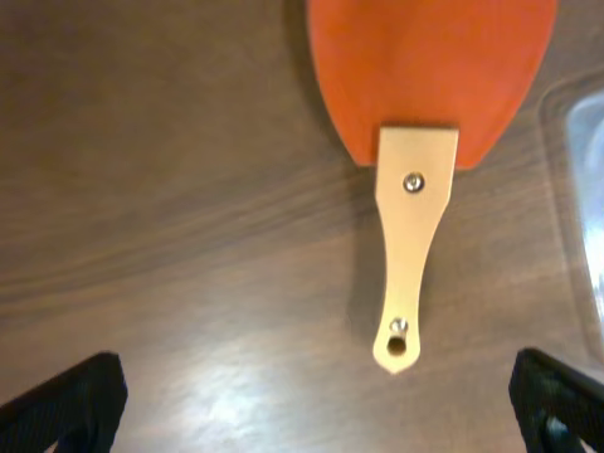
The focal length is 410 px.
In terms of distance to the camera, which is greater: the point at (419, 159) or the point at (157, 374)?
Answer:
The point at (157, 374)
Find out if the point at (409, 84) is farther than 0.1 m from the camera
Answer:
Yes
Give me the range from the camera to the point at (476, 50).
Answer:
0.164 m
I want to know how far the point at (476, 50) is from the point at (164, 111).
Answer:
0.146 m
Tell me how far into the scene the point at (271, 123) sits, measured from the camera.
Answer:
0.199 m
please estimate depth for the point at (246, 247)
Answer:
0.223 m
How far off is the point at (164, 111) from whoever took this picture?
Answer:
0.204 m
